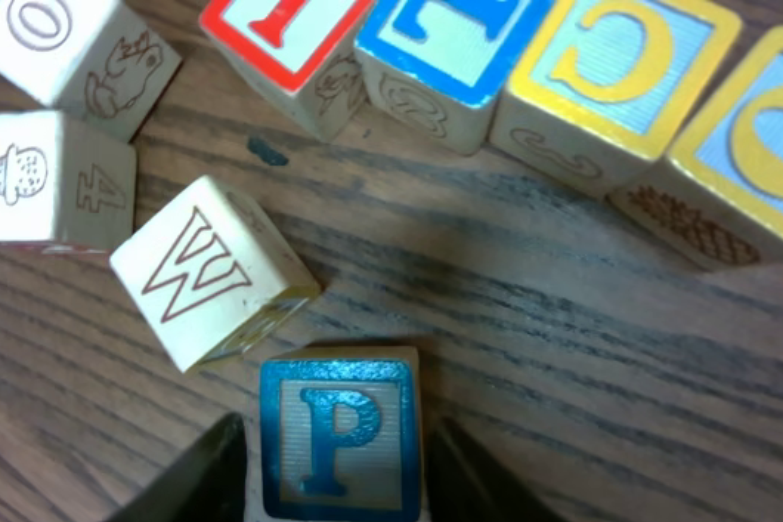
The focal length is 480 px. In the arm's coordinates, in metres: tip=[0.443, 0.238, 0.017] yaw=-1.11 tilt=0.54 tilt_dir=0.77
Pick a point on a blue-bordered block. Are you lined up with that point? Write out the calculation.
Blue-bordered block: at (438, 46)
Where the gripper would land: (333, 440)
Error right in the image ~ 0.021 m
Error up in the image ~ 0.077 m
Image right, in the arm's axes = (cos(yaw), sin(yaw)) = (cos(-1.11), sin(-1.11)) = (0.445, -0.896)
Image up, in the arm's axes = (-sin(yaw), cos(yaw)) = (0.896, 0.445)
Move = error right * image right + error up * image up = 0.021 * (0.445, -0.896) + 0.077 * (0.896, 0.445) = (0.078, 0.015) m
Goal = tip + move = (0.443, 0.238) + (0.078, 0.015) = (0.521, 0.253) m
Length of the move = sqrt(0.078**2 + 0.015**2) = 0.079 m
Lined up (within 0.02 m)? 0.079 >= 0.02, so no
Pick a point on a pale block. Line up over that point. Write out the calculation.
Pale block: at (45, 170)
Where the gripper would land: (333, 440)
Error right in the image ~ -0.066 m
Error up in the image ~ 0.058 m
Image right, in the arm's axes = (cos(yaw), sin(yaw)) = (cos(-1.11), sin(-1.11)) = (0.445, -0.896)
Image up, in the arm's axes = (-sin(yaw), cos(yaw)) = (0.896, 0.445)
Move = error right * image right + error up * image up = -0.066 * (0.445, -0.896) + 0.058 * (0.896, 0.445) = (0.023, 0.085) m
Goal = tip + move = (0.443, 0.238) + (0.023, 0.085) = (0.466, 0.323) m
Length of the move = sqrt(0.023**2 + 0.085**2) = 0.088 m
Lined up before the move (within 0.02 m)? 0.088 >= 0.02, so no
